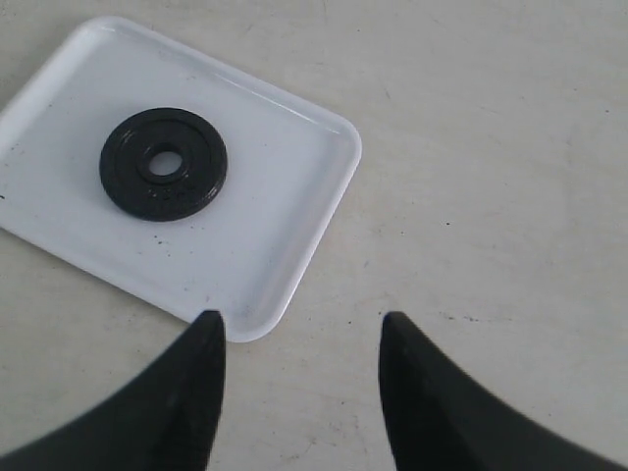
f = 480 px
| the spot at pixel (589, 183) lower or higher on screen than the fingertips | higher |
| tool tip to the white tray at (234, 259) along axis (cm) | 21.3 |
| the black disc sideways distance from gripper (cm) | 11.2 to the left |
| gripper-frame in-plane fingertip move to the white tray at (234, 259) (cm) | 5.4 to the left, 7.9 down |
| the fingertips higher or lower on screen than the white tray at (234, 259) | lower |
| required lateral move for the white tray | left |
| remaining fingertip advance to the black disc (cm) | 22.9 |
